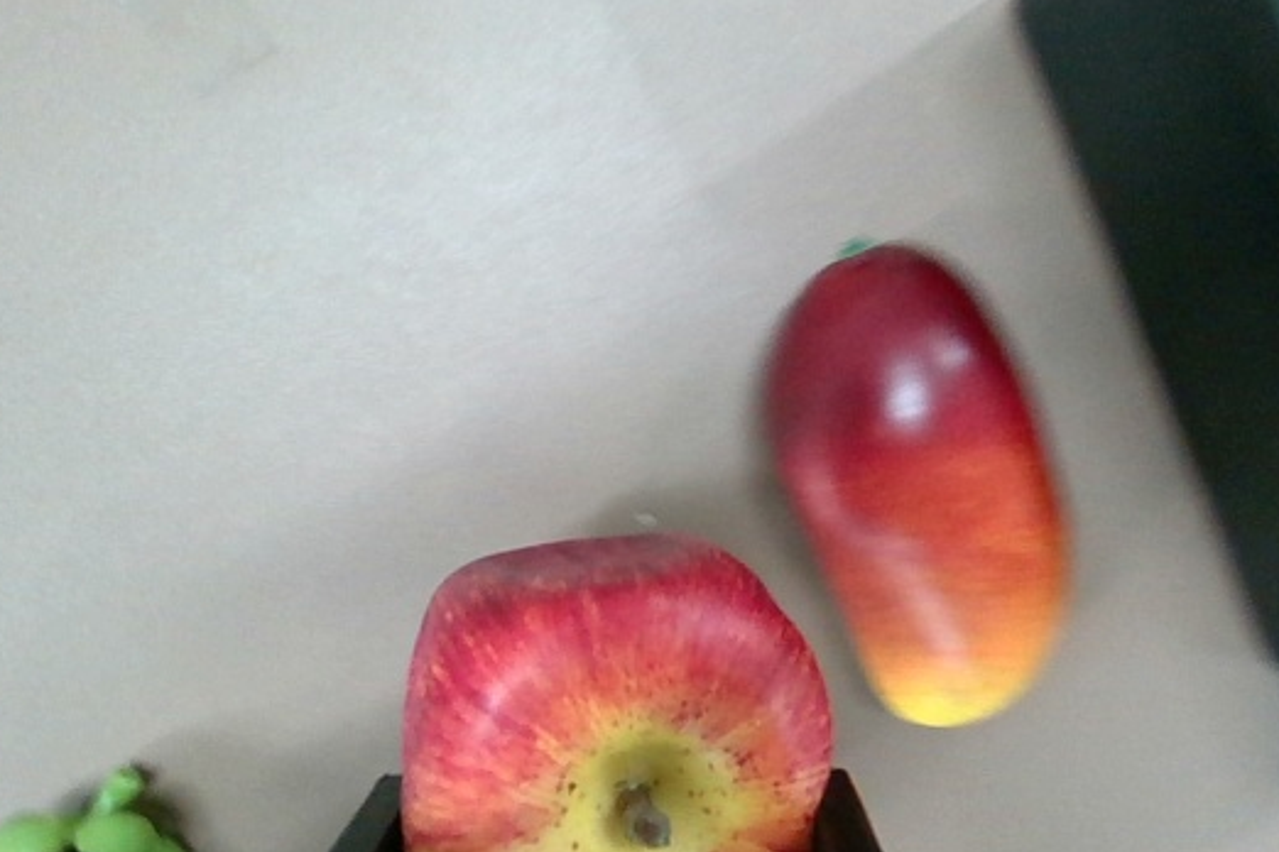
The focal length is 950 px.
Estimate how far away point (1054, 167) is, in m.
0.26
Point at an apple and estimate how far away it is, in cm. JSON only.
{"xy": [616, 721], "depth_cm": 13.4}
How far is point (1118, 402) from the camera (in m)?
0.27
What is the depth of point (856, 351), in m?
0.21
